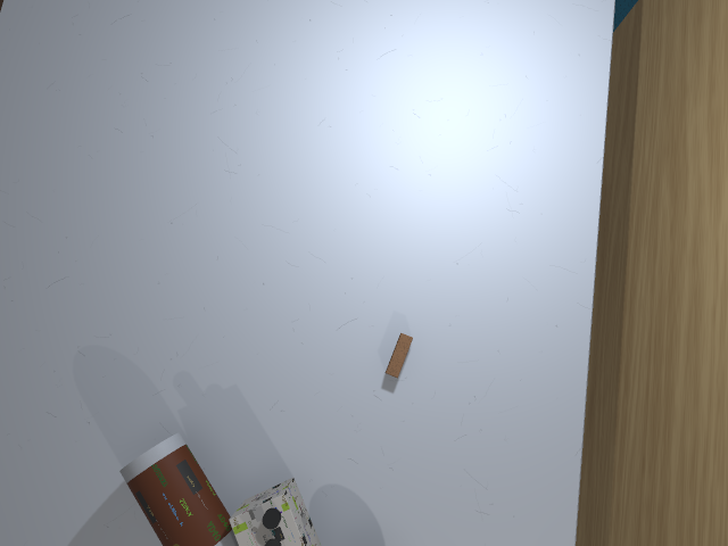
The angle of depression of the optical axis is 81 deg.
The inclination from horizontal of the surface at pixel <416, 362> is 0 deg.
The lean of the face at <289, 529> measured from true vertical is 89 deg.
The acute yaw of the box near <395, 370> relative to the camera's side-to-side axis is 68 deg.
